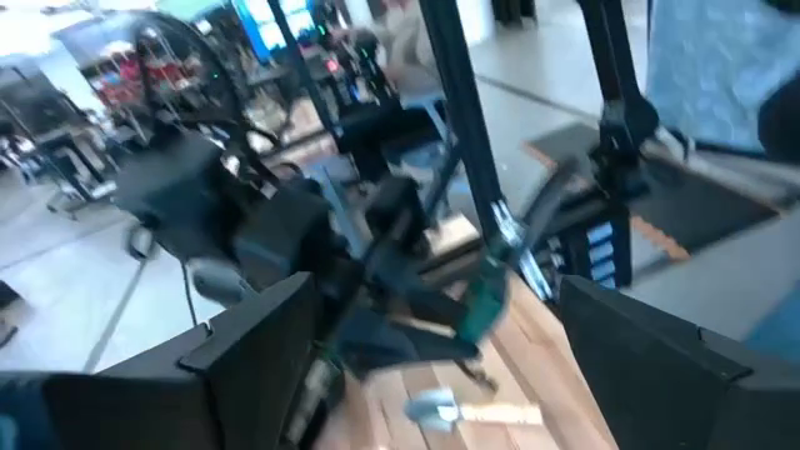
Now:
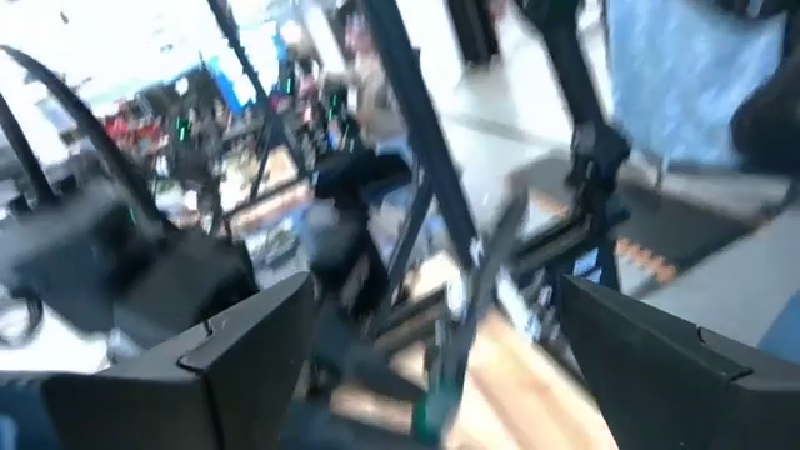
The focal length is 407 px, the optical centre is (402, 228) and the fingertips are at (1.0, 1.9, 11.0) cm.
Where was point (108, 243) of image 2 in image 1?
[213, 184]
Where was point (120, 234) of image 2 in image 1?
[219, 177]
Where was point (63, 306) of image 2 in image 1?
[172, 234]
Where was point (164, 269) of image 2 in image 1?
[265, 207]
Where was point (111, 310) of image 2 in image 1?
[224, 238]
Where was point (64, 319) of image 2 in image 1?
[171, 244]
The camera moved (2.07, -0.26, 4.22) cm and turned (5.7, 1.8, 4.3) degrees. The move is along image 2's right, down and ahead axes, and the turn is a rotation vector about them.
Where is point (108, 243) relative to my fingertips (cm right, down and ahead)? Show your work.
Match in image 1: (213, 184)
Lens distortion: small
With the camera's turn undone = (213, 184) rotated by (-5.7, -1.8, -4.3) degrees = (197, 239)
Parallax in x = 197 - 108 = 89 px
Pixels from centre = 197 - 402 = -205 px
Depth = (focal length × move right - pixels from centre × move ahead) / parallax = (407 × 2.07 - (-205) × 4.22) / 89 = (842.49 - (-865.1)) / 89 = 1707.59 / 89 = 19.2 cm
Right of the camera ≈ -14.1 cm
Down from the camera ≈ 0.7 cm
From the fingertips = (right, down, depth) - fingertips = (-14.1, 0.7, 19.2) - (1.0, 1.9, 11.0) = (-15.1, -1.2, 8.2) cm
Between the fingers? no
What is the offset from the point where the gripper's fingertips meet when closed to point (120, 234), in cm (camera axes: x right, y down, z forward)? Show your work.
Match in image 1: (219, 177)
Lens distortion: small
With the camera's turn undone = (219, 177) rotated by (-5.7, -1.8, -4.3) degrees = (203, 232)
Parallax in x = 203 - 120 = 83 px
Pixels from centre = 203 - 402 = -199 px
Depth = (focal length × move right - pixels from centre × move ahead) / parallax = (407 × 2.07 - (-199) × 4.22) / 83 = (842.49 - (-839.78)) / 83 = 1682.27 / 83 = 20.3 cm
Right of the camera ≈ -14.3 cm
Down from the camera ≈ 0.3 cm
From the fingertips = (right, down, depth) - fingertips = (-14.3, 0.3, 20.3) - (1.0, 1.9, 11.0) = (-15.3, -1.6, 9.3) cm
Between the fingers? no
